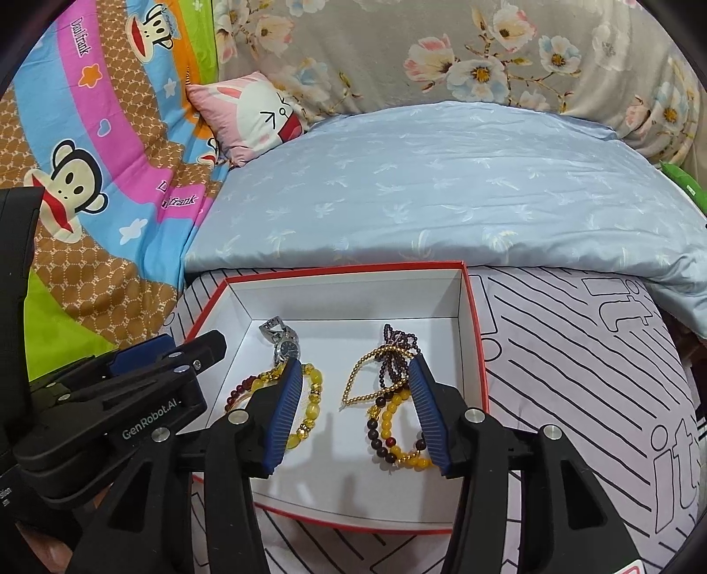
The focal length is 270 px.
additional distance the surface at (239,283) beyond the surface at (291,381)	15 cm.
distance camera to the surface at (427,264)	21 cm.
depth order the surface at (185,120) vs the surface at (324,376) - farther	The surface at (185,120).
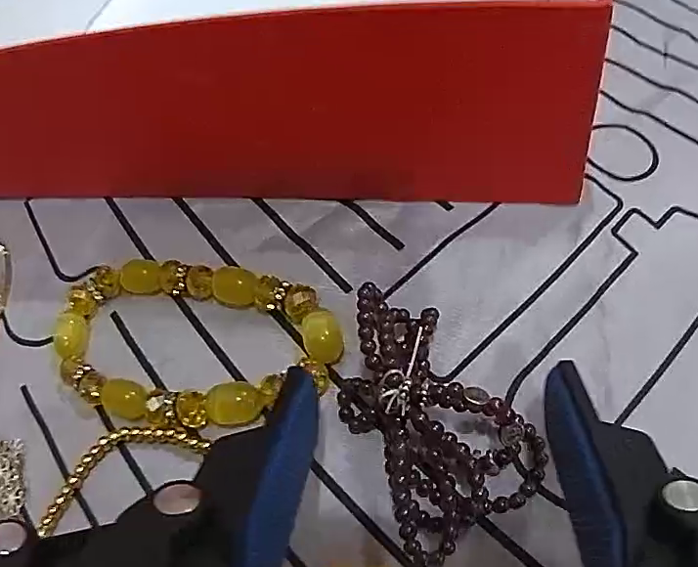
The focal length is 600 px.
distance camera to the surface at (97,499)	14 cm.
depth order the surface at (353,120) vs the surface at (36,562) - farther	The surface at (353,120).
